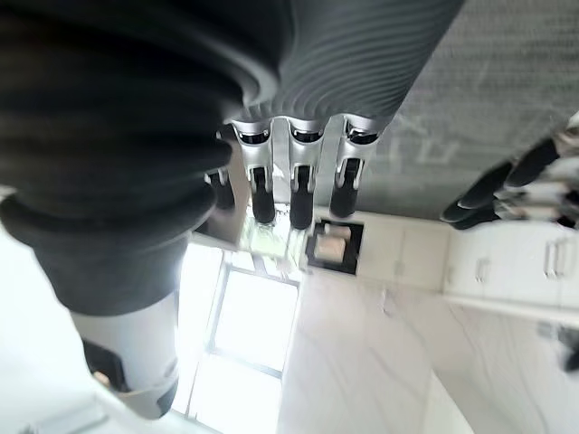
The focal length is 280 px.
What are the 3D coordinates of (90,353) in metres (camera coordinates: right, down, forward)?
(-0.052, 0.034, 0.080)

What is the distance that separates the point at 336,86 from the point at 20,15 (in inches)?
2.76

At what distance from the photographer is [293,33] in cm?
6.2

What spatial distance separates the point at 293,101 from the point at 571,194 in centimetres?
20.8

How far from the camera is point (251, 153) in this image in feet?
0.49

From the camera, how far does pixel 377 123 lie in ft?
0.35

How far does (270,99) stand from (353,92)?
2.5 cm

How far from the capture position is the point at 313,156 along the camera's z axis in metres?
0.14

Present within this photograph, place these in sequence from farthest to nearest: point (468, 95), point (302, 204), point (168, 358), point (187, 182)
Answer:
1. point (468, 95)
2. point (302, 204)
3. point (168, 358)
4. point (187, 182)

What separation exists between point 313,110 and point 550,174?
17.9 centimetres

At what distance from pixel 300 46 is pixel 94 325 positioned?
82 millimetres

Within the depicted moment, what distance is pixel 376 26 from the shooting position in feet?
0.21

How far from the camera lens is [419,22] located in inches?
2.63

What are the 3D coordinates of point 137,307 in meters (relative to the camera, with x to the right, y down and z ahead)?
(-0.032, 0.018, 0.066)

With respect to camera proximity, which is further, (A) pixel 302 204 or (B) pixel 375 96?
(A) pixel 302 204

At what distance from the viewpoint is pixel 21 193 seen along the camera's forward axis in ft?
0.17

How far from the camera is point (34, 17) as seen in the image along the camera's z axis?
0.04m

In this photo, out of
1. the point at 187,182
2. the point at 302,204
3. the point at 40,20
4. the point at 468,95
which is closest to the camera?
the point at 40,20

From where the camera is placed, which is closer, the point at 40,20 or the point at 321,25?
the point at 40,20

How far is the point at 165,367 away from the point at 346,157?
11.6 cm

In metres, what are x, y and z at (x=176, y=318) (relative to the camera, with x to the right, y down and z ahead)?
(-0.028, 0.025, 0.083)

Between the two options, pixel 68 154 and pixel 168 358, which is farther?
pixel 168 358

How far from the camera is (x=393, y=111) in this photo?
0.10 meters
